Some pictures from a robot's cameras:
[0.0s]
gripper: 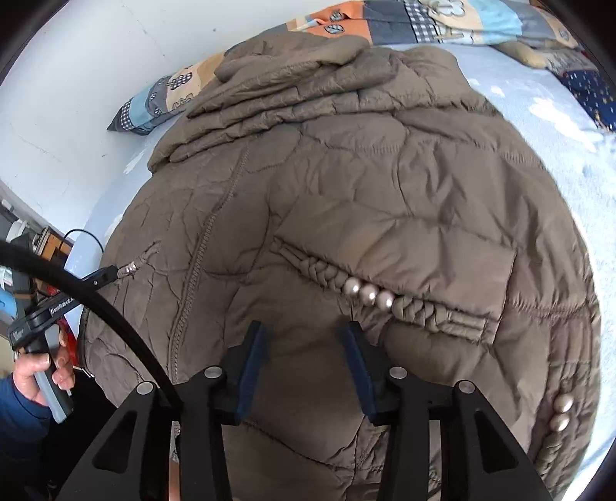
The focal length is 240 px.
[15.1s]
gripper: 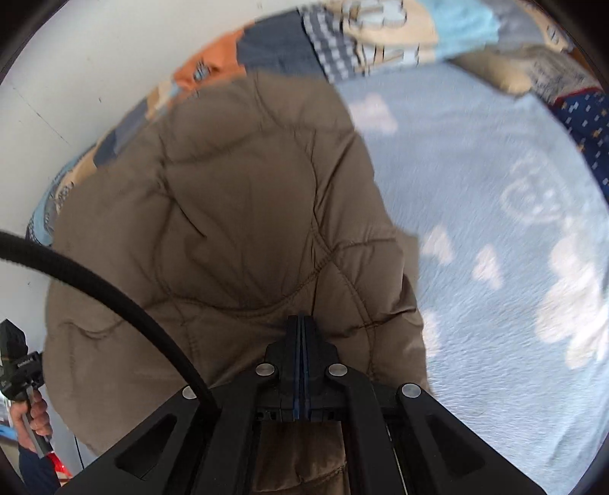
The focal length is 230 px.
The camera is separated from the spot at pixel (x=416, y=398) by 0.058m.
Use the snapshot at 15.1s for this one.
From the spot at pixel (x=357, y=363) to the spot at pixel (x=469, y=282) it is 0.103m.
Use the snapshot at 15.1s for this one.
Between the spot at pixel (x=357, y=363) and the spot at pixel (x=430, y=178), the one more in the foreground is the spot at pixel (x=357, y=363).
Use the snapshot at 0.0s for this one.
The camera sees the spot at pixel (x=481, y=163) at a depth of 0.108m.
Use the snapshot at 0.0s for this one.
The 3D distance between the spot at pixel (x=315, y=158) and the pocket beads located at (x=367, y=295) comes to 0.118m.
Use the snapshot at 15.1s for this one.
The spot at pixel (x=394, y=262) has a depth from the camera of 0.115m.
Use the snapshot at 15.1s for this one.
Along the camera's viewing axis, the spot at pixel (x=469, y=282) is 0.134m out.
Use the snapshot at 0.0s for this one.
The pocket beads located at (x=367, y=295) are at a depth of 0.117m.
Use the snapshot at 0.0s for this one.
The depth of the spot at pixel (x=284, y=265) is 0.147m.
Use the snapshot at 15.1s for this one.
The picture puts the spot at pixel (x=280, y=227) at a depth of 0.130m.
